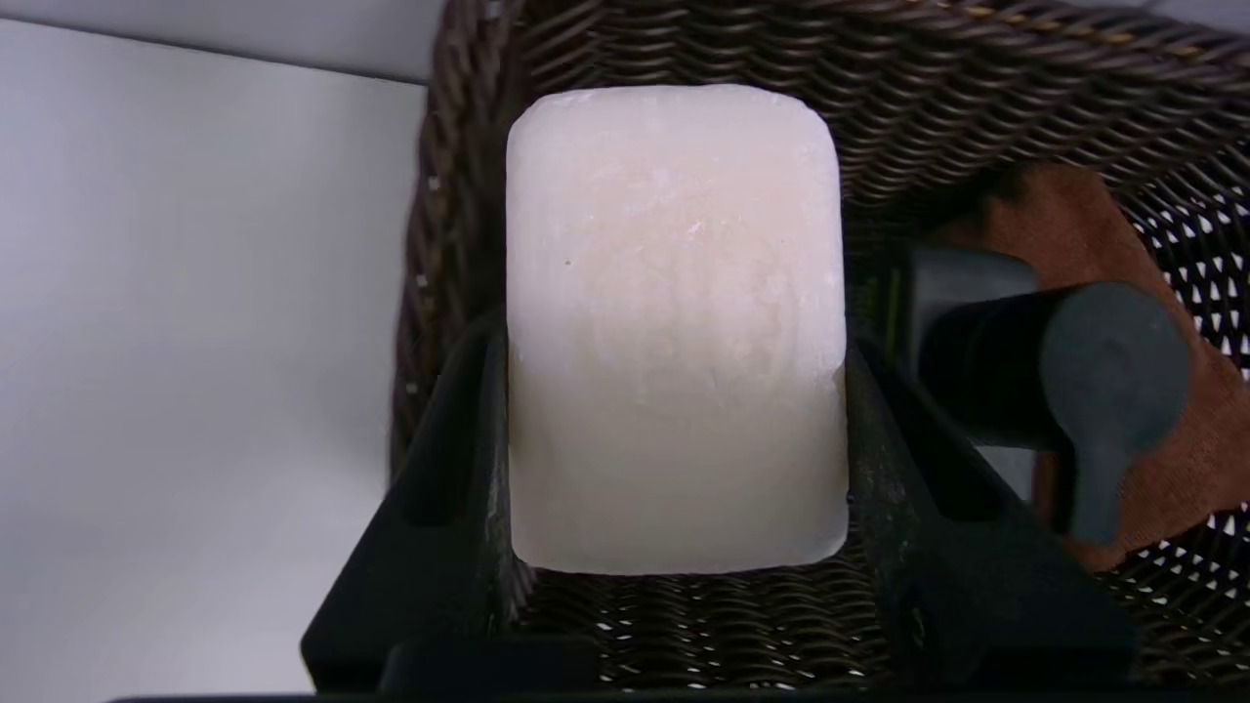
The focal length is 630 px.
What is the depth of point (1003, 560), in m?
0.079
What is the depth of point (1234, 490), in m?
0.205
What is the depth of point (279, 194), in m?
0.243
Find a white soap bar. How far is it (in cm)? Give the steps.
Pixel: (679, 313)
Edge pixels: (672, 86), (679, 572)
Apparent size = √((679 − 672)² + (572 − 86)²) = 486 px
Actual size ≈ 9.0 cm
Depth = focal length × actual size / apparent size = 630 × 9.0 / 486 = 11.7 cm
